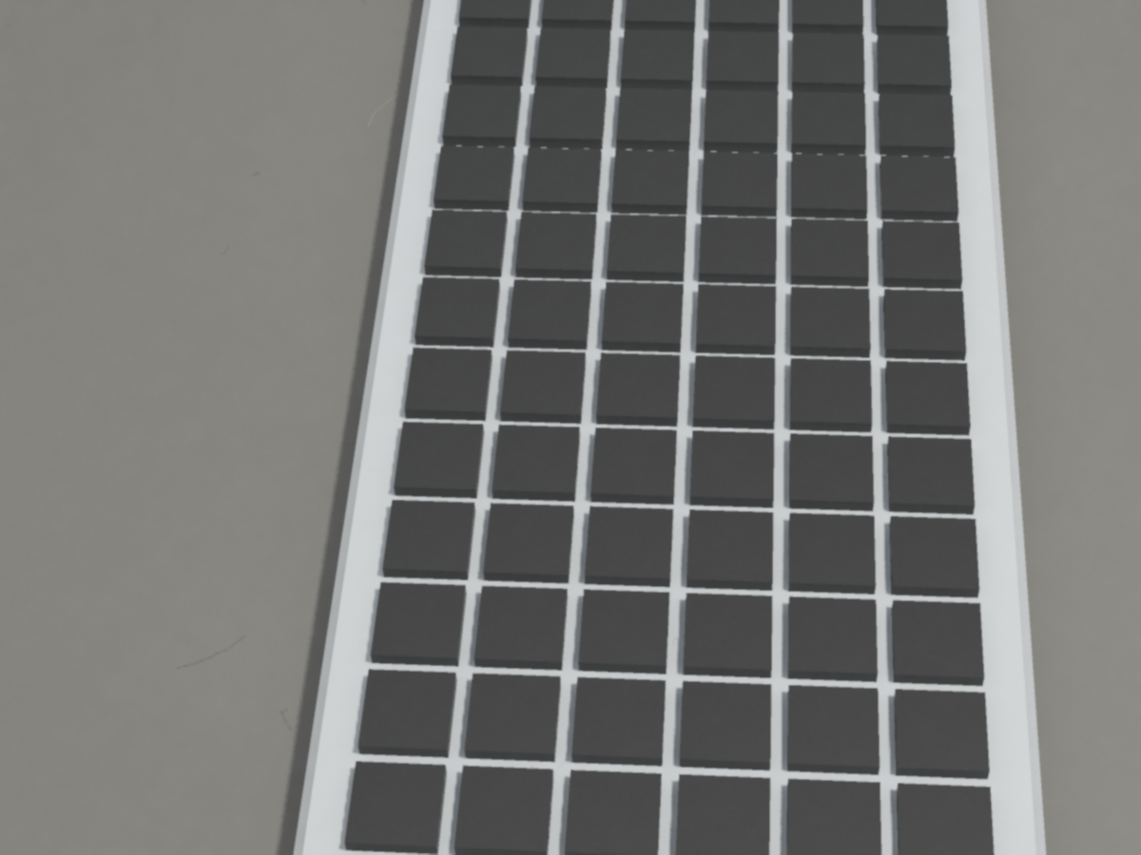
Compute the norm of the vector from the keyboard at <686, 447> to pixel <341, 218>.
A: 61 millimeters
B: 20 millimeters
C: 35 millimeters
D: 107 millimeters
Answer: D
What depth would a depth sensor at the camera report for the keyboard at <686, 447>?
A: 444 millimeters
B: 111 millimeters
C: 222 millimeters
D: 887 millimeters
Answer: A
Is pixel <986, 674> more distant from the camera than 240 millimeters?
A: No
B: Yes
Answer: B
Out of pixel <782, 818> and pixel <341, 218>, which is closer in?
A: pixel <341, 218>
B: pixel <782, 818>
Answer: B
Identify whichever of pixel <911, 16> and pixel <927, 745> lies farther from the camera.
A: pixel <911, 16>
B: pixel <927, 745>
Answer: A
